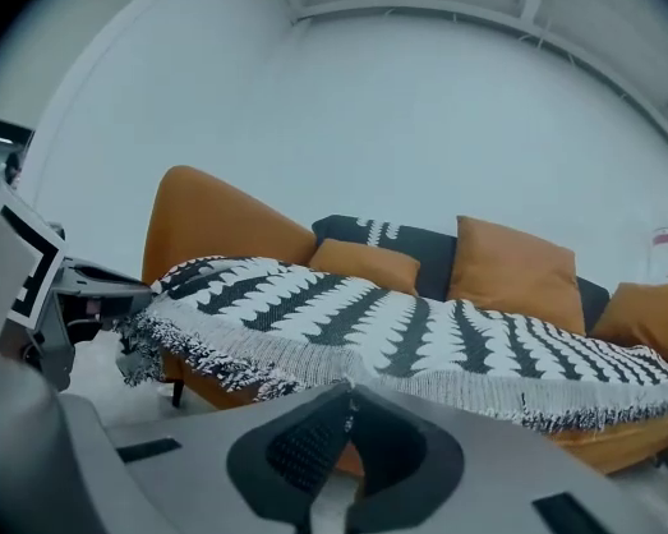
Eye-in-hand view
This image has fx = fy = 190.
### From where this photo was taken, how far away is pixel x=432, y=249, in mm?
671 mm

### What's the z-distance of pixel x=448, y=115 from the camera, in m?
0.760 m

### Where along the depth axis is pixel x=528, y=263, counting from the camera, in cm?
42.9 cm

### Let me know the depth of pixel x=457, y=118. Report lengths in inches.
29.4 in

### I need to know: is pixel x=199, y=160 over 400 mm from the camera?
yes

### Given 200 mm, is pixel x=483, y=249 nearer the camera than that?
no

